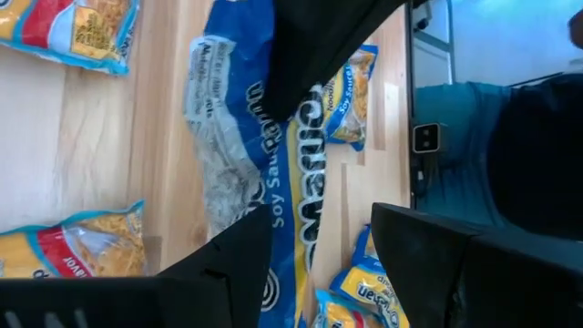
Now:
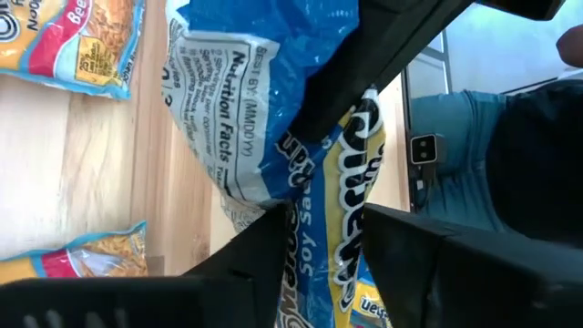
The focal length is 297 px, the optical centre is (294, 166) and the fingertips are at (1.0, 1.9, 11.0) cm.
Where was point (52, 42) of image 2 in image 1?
[46, 11]
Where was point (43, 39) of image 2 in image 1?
[37, 7]
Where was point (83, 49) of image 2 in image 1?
[79, 20]
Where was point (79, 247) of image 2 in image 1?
[75, 224]
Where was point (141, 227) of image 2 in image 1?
[138, 206]
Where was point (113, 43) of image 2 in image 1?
[111, 15]
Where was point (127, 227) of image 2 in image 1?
[124, 206]
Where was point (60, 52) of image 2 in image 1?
[55, 22]
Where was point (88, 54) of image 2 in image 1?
[85, 25]
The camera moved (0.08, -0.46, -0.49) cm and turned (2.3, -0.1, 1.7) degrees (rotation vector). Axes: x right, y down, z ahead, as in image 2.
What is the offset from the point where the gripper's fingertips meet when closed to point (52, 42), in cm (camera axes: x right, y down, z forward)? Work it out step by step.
In image 1: (46, 11)
Lens distortion: small
With the camera's turn undone = (46, 11) rotated by (-2.3, 0.1, -1.7) degrees = (47, 33)
Shift in y = 33 - 42 = -9 px, too small to triangulate
Estimated depth ≈ 22.9 cm
Right of the camera ≈ -19.0 cm
Down from the camera ≈ -9.7 cm
From the fingertips = (right, down, depth) - fingertips = (-19.0, -9.7, 22.9) - (1.0, 1.9, 11.0) = (-20.0, -11.6, 11.9) cm
Between the fingers? no
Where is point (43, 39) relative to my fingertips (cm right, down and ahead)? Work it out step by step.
In image 1: (37, 7)
Lens distortion: small
With the camera's turn undone = (37, 7) rotated by (-2.3, 0.1, -1.7) degrees = (39, 30)
Shift in y = 30 - 39 = -9 px, too small to triangulate
Estimated depth ≈ 22.6 cm
Right of the camera ≈ -19.4 cm
Down from the camera ≈ -9.8 cm
From the fingertips = (right, down, depth) - fingertips = (-19.4, -9.8, 22.6) - (1.0, 1.9, 11.0) = (-20.4, -11.7, 11.6) cm
Between the fingers? no
